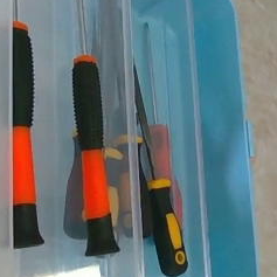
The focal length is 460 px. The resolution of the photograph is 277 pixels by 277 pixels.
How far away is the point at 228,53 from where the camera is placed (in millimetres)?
406

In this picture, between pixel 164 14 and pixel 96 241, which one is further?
pixel 164 14

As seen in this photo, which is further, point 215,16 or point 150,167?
point 215,16

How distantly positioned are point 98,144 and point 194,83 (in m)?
0.229

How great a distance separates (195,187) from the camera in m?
0.405

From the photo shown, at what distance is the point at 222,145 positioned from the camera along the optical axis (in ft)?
1.302

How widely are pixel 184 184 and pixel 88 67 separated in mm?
210

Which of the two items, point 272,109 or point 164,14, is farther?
point 272,109

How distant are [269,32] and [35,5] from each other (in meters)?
0.355

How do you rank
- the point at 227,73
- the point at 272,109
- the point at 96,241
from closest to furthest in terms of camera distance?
1. the point at 96,241
2. the point at 227,73
3. the point at 272,109

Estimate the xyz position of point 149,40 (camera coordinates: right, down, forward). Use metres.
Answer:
(0.010, -0.089, 0.425)

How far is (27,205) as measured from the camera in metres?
0.188

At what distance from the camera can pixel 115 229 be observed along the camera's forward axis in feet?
0.726

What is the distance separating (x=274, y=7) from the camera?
2.014 feet

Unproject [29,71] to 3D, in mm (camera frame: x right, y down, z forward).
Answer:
(-46, -28, 203)

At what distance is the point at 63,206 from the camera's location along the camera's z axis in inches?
9.74

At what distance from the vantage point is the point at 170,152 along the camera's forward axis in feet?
1.311

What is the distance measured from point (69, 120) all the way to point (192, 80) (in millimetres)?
178

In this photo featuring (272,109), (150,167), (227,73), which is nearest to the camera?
(150,167)

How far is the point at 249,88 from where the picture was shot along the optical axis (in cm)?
53.4

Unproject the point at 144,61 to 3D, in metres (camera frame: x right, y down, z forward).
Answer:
(0.006, -0.068, 0.416)

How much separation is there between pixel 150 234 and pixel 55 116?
93mm

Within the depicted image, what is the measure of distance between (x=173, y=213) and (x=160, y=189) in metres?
0.017
